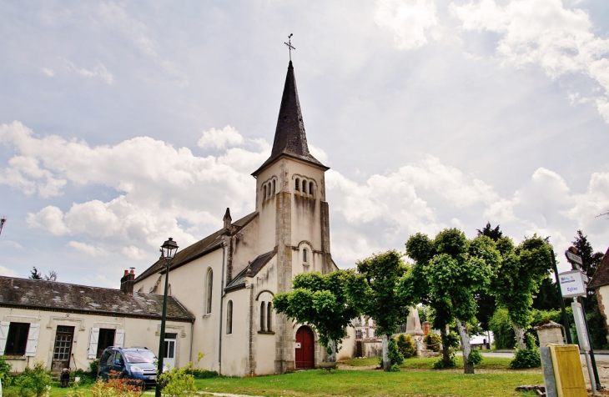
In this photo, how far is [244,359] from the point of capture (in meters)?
24.8

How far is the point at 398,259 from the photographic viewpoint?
22.0 meters

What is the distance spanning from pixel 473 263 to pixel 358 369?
10.7m

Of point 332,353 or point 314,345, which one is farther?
point 314,345

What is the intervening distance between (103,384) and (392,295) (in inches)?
600

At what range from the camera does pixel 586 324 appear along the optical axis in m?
12.0

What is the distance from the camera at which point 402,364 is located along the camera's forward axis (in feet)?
81.4

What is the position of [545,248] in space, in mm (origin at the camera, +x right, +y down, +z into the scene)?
(11196, 2348, 19812)

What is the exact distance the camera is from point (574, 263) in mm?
12945

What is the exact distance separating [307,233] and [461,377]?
1566 centimetres

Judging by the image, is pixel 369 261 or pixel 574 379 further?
pixel 369 261

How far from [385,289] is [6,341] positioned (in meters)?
20.4

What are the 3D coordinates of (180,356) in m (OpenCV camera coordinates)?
(-8.59, 10.96, 29.52)

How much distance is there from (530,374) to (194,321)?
22.4 metres

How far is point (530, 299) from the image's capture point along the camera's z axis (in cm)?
2036

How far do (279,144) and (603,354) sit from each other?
26056 millimetres

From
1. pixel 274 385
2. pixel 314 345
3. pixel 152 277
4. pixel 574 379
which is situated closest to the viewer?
pixel 574 379

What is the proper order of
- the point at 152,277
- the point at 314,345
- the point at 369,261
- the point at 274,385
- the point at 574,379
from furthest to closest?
the point at 152,277 > the point at 314,345 > the point at 369,261 > the point at 274,385 > the point at 574,379

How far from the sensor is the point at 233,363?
25859mm

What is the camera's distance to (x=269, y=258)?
27328mm

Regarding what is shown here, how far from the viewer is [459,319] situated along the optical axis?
18172mm

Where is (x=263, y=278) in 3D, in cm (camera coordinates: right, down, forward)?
(-257, 501, 2652)

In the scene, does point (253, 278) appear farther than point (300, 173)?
No
